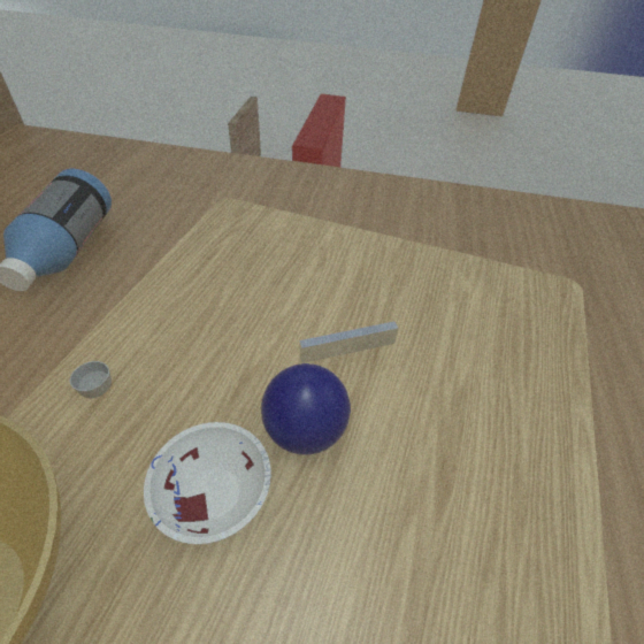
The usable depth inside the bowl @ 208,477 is 1.0 inches.
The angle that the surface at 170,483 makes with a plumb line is 41°.
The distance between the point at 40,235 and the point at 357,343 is 12.6 inches.
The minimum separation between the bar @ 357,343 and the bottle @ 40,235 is 10.2 inches.
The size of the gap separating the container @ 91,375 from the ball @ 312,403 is 5.4 inches.
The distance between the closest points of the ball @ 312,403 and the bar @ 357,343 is 1.4 inches.
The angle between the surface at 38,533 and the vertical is 34°.
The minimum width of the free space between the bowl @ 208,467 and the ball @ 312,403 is 0.3 inches.
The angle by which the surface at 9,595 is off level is 0°.
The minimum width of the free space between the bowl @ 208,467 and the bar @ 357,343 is 3.6 inches.
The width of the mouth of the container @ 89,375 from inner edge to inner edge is 1.1 inches.
